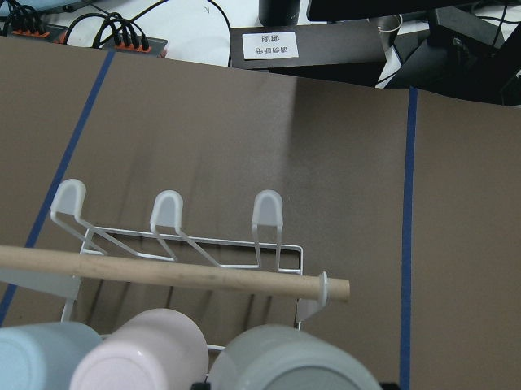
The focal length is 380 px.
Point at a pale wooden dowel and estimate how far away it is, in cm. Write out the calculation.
Location: (87, 266)
Endpoints: (158, 284), (160, 262)
Span in the image = √((160 - 158)² + (284 - 262)²) = 22 px
True span ≈ 1.3 cm
Distance = focal length · true span / span in the image = 380 · 1.3 / 22 = 22.5 cm
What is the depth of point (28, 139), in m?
0.452
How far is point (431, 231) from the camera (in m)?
0.415
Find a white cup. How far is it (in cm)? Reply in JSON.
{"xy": [272, 357], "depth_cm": 13.2}
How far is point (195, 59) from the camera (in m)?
0.632
